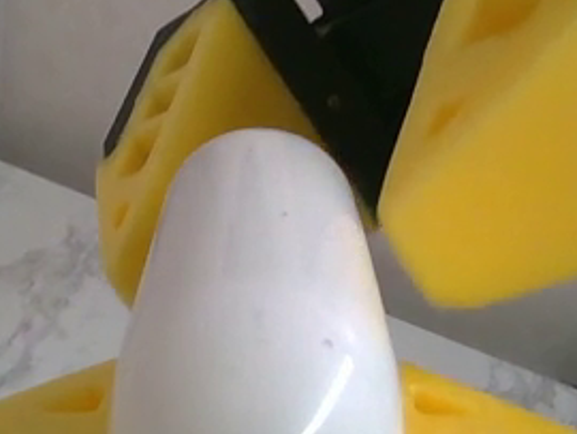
Query: Find the depth of point column 216, row 420. (Unit: cm)
Result: It's about 5.3 centimeters away.
Query: Is point column 234, row 152 less than 3 centimeters from the camera?
Result: No.
Query: Tell me the distance between the camera and point column 390, row 157. (Unit: cm)
Result: Roughly 17.7 centimeters.
